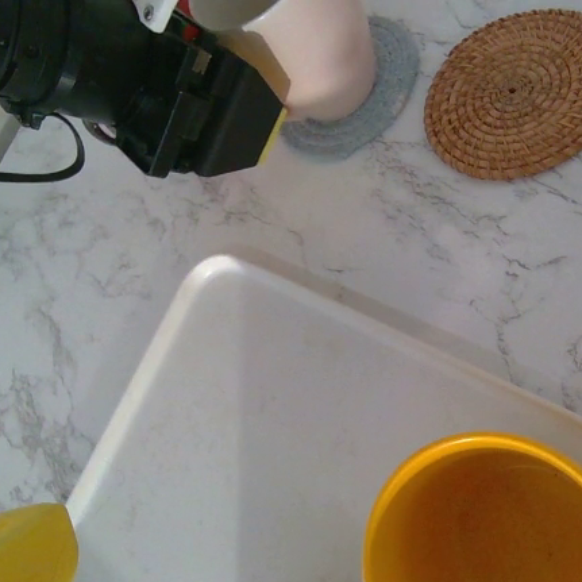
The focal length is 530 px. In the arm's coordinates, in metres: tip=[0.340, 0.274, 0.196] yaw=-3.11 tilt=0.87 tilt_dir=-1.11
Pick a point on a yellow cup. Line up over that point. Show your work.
Yellow cup: pixel (489, 546)
Where the gripper would land: (506, 523)
Offset right in the image ≈ -0.008 m
Offset up in the image ≈ -0.010 m
Image right, in the arm's axes = (cos(yaw), sin(yaw)) = (cos(-3.11), sin(-3.11)) = (-1.000, -0.032)
Image up, in the arm's axes = (-sin(yaw), cos(yaw)) = (0.032, -1.000)
Move = offset right × image right + offset up × image up = -0.008 × (-1.000, -0.032) + (-0.010) × (0.032, -1.000) = (0.008, 0.010) m
Goal = tip + move = (0.340, 0.274) + (0.008, 0.010) = (0.348, 0.284) m
Distance to move = √(0.008² + 0.010²) = 0.013 m
Lined up before moving (within 0.02 m)? 0.013 < 0.02, so yes
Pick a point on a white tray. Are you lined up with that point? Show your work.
White tray: pixel (212, 405)
Where the gripper would land: (506, 523)
Offset right in the image ≈ -0.177 m
Offset up in the image ≈ 0.070 m
Image right, in the arm's axes = (cos(yaw), sin(yaw)) = (cos(-3.11), sin(-3.11)) = (-1.000, -0.032)
Image up, in the arm's axes = (-sin(yaw), cos(yaw)) = (0.032, -1.000)
Move = offset right × image right + offset up × image up = -0.177 × (-1.000, -0.032) + 0.070 × (0.032, -1.000) = (0.179, -0.064) m
Goal = tip + move = (0.340, 0.274) + (0.179, -0.064) = (0.519, 0.210) m
Distance to move = √(0.179² + (-0.064)²) = 0.190 m
Lined up (within 0.02 m)? 0.190 ≥ 0.02, so no
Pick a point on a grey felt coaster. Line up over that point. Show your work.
Grey felt coaster: pixel (385, 78)
Where the gripper would land: (506, 523)
Offset right in the image ≈ -0.048 m
Offset up in the image ≈ 0.269 m
Image right, in the arm's axes = (cos(yaw), sin(yaw)) = (cos(-3.11), sin(-3.11)) = (-1.000, -0.032)
Image up, in the arm's axes = (-sin(yaw), cos(yaw)) = (0.032, -1.000)
Move = offset right × image right + offset up × image up = -0.048 × (-1.000, -0.032) + 0.269 × (0.032, -1.000) = (0.057, -0.267) m
Goal = tip + move = (0.340, 0.274) + (0.057, -0.267) = (0.397, 0.007) m
Distance to move = √(0.057² + (-0.267)²) = 0.273 m
Lined up before moving (within 0.02 m)? 0.273 ≥ 0.02, so no
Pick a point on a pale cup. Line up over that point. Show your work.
Pale cup: pixel (313, 61)
Where the gripper would land: (506, 523)
Offset right in the image ≈ -0.067 m
Offset up in the image ≈ 0.236 m
Image right, in the arm's axes = (cos(yaw), sin(yaw)) = (cos(-3.11), sin(-3.11)) = (-1.000, -0.032)
Image up, in the arm's axes = (-sin(yaw), cos(yaw)) = (0.032, -1.000)
Move = offset right × image right + offset up × image up = -0.067 × (-1.000, -0.032) + 0.236 × (0.032, -1.000) = (0.075, -0.234) m
Goal = tip + move = (0.340, 0.274) + (0.075, -0.234) = (0.415, 0.040) m
Distance to move = √(0.075² + (-0.234)²) = 0.246 m
Lined up before moving (within 0.02 m)? 0.246 ≥ 0.02, so no
